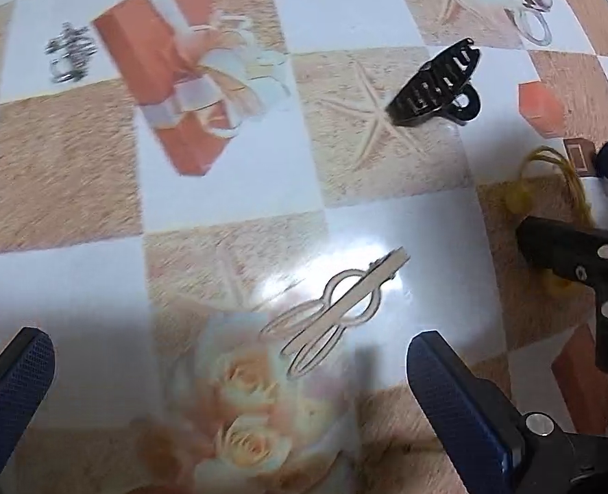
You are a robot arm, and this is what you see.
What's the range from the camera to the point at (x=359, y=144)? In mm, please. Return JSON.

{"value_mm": 157}

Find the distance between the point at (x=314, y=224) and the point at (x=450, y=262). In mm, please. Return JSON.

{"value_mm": 54}

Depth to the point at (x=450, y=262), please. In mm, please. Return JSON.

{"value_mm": 154}

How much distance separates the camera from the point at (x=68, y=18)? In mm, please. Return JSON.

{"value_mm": 151}

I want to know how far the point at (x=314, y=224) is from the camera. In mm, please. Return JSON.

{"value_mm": 149}

